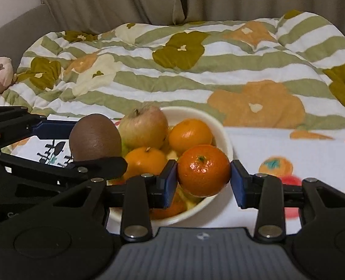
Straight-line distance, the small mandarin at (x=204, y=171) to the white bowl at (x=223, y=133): 7 in.
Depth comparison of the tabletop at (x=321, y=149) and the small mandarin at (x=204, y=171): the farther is the tabletop.
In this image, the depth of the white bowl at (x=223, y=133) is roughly 12 in.
